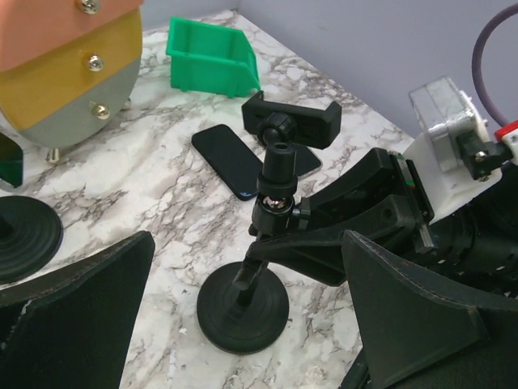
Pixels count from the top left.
- To put the marble dead centre, is aiming the camera a bit more to the right the correct fix?
- no
- Dragging the marble to the right in the image: toward the centre or away from the centre?
- toward the centre
